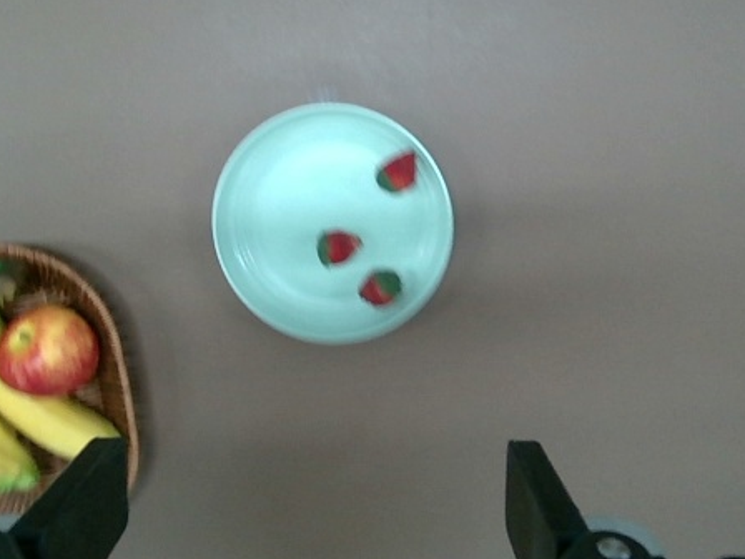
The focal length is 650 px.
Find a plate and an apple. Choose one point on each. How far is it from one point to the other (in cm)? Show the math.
Plate: at (296, 182), depth ~ 54.4 cm
Apple: at (45, 356), depth ~ 50.8 cm
Difference across the image ~ 24.1 cm
Depth difference = 54.4 - 50.8 = 3.6 cm
Distance = sqrt(difference across the image**2 + depth difference**2) = sqrt(24.1**2 + 3.6**2) = 24.4 cm
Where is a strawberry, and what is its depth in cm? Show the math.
Position in the image: (396, 177)
Edges: (378, 184), (415, 165)
Span in pixels = sqrt((415 - 378)**2 + (184 - 165)**2) = 42 px
Actual span ~ 3.5 cm
Distance = focal length * actual span / span in pixels = 650 * 3.5 / 42 = 54.2 cm
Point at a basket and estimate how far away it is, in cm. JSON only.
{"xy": [52, 281], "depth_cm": 55.1}
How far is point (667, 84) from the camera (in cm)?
52.9
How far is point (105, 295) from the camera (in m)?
0.570
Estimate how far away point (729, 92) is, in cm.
52.8
